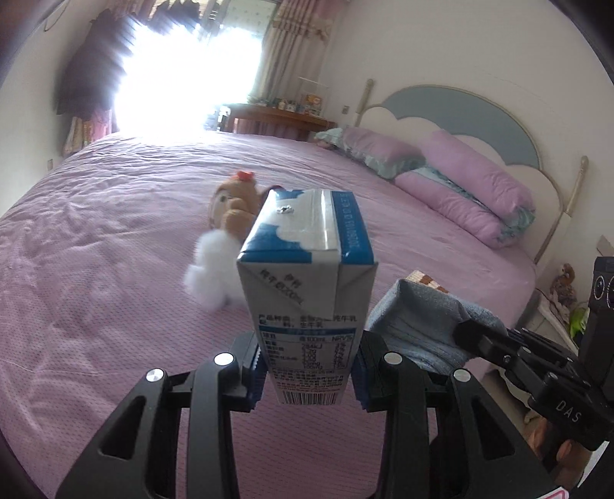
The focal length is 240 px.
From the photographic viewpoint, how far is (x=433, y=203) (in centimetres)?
92.4

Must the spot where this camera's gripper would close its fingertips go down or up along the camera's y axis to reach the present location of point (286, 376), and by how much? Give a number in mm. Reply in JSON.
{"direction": "down", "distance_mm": 18}

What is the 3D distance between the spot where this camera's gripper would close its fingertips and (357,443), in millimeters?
123

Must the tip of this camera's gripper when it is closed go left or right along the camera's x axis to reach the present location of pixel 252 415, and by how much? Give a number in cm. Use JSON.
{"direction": "left", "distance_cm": 4.1}

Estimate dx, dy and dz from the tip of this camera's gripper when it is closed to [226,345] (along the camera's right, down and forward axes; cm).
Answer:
(-7.0, 4.2, 5.5)

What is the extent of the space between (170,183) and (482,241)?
102.9 cm

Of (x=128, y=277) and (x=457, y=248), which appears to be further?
(x=457, y=248)

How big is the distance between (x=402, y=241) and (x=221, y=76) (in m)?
2.553

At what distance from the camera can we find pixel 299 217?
0.247ft

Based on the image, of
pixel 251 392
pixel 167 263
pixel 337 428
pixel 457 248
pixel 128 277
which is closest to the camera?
pixel 251 392

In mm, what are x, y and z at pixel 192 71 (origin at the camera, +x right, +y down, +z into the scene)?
(-1213, -1936, 1671)

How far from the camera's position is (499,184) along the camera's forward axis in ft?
2.088

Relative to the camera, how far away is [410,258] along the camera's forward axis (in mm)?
450

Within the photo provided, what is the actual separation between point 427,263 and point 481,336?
1.274 ft

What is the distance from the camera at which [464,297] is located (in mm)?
387

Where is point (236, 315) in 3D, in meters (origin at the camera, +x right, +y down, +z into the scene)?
(-0.070, 0.057, 0.218)

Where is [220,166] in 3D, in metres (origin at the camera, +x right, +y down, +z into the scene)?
(-0.253, -0.263, 0.615)

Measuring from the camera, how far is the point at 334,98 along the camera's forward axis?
2.084 metres

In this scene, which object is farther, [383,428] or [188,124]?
[188,124]

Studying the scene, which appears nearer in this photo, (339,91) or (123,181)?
(123,181)

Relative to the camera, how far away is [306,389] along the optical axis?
103 millimetres

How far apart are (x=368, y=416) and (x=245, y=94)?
8.689ft

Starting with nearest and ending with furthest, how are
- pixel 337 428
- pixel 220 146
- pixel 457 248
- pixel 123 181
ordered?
pixel 337 428 < pixel 123 181 < pixel 457 248 < pixel 220 146

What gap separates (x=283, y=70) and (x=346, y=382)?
9.048ft

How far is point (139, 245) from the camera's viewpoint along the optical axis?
25.1 centimetres

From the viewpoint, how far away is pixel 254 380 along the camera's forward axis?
7.4cm

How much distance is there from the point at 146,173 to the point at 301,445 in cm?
61.3
